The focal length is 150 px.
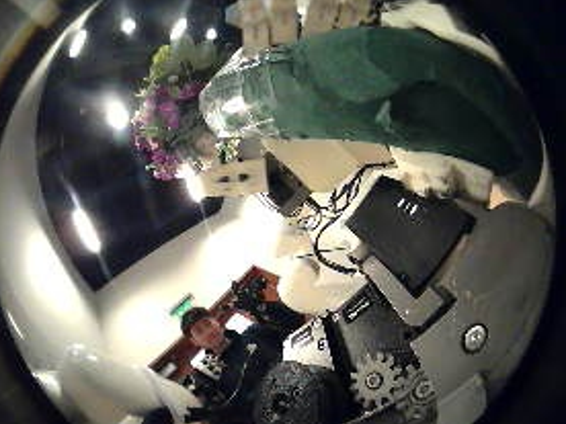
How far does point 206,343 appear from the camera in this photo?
0.550 meters

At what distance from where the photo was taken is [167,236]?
2.176 metres

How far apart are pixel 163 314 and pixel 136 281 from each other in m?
0.699

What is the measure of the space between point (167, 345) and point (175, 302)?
19.39 inches

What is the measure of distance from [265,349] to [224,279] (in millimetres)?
1264

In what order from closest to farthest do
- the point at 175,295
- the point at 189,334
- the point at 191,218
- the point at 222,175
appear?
1. the point at 222,175
2. the point at 189,334
3. the point at 175,295
4. the point at 191,218

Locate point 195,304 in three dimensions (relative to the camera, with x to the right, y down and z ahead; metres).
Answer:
(-0.934, 0.990, 1.352)

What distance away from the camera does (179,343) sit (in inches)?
37.28

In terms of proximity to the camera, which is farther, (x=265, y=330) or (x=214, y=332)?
(x=265, y=330)

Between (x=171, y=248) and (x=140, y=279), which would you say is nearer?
(x=140, y=279)

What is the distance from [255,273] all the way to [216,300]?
57.5 centimetres

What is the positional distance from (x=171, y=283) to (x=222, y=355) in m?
1.391

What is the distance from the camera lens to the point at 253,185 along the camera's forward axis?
12.4cm

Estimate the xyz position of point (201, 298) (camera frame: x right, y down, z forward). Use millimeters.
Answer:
(-891, 949, 1432)

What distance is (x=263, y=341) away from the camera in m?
0.646

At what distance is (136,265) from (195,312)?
1909 millimetres

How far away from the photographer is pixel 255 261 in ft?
6.465

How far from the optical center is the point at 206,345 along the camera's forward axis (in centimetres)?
55.1

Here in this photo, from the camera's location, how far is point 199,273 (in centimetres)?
170.2

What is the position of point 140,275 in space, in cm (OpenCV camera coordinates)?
(-188.2, 82.0, 145.0)

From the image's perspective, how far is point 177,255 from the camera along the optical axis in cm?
189.8

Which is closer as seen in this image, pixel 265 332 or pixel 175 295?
pixel 265 332

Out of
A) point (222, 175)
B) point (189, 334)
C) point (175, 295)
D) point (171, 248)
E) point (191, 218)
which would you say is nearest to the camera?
point (222, 175)
